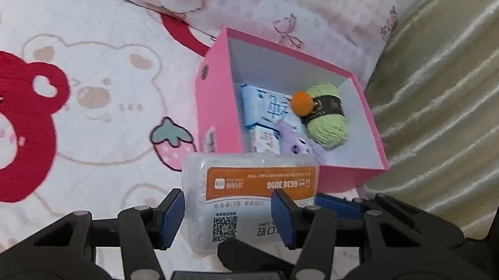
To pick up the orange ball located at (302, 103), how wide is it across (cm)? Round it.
~4 cm.

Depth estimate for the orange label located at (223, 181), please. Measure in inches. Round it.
~6 in.

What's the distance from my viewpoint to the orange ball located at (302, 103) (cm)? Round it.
~47 cm.

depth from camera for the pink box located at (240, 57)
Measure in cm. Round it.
~44 cm.

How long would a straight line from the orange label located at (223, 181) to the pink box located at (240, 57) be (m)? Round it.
~0.33 m.

